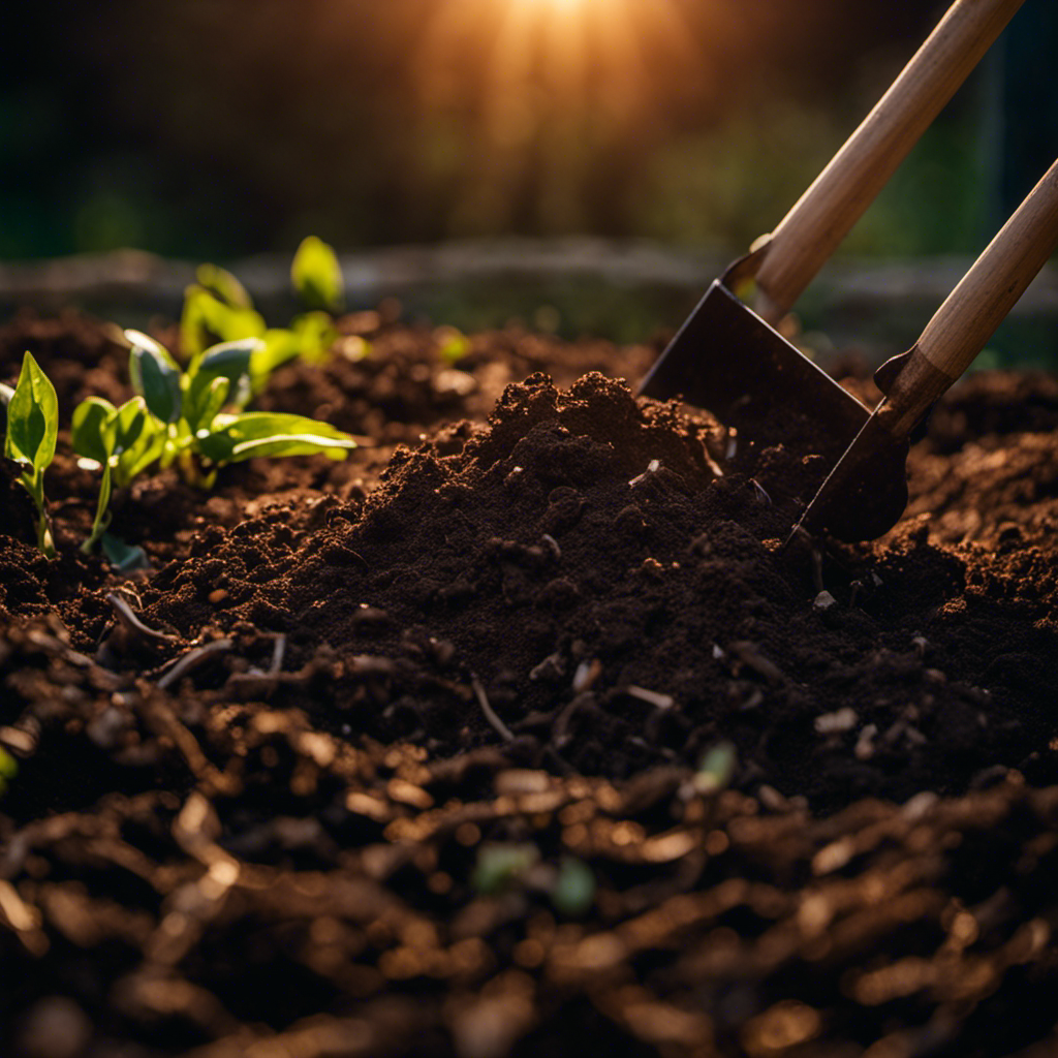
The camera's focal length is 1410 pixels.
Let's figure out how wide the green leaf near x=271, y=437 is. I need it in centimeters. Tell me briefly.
Roughly 1.8 cm.
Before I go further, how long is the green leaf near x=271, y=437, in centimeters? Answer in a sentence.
That's around 6.7 cm.
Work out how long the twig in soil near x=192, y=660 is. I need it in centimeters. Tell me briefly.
2.9 cm, roughly.
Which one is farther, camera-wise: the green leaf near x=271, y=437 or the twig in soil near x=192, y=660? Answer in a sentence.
The green leaf is the farther one.
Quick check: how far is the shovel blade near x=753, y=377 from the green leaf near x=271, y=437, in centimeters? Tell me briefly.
Straight line: 21.0 cm.
